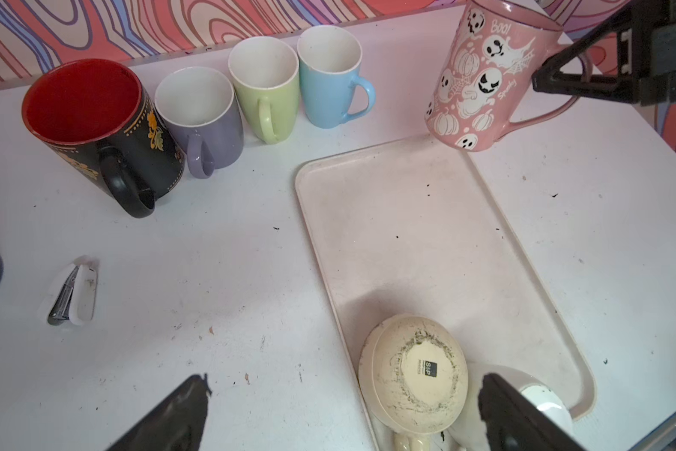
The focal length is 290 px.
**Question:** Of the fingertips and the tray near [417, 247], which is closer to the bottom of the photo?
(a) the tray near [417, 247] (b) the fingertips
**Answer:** b

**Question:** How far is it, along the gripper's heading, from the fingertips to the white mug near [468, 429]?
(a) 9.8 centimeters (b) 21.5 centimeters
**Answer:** a

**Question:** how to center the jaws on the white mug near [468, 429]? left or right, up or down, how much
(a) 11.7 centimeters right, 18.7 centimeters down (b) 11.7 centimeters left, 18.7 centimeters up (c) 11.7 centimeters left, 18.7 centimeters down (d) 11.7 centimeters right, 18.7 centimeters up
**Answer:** a

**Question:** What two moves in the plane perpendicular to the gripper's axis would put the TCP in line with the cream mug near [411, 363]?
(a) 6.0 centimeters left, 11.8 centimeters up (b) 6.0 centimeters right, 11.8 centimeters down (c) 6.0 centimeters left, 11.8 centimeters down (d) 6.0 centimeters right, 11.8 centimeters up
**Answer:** b

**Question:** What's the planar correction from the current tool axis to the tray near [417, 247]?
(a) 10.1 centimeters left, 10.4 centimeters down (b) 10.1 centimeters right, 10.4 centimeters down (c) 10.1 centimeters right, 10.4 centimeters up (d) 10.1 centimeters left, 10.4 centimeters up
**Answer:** b

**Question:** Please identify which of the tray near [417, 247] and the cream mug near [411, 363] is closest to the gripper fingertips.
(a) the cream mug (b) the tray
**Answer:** a

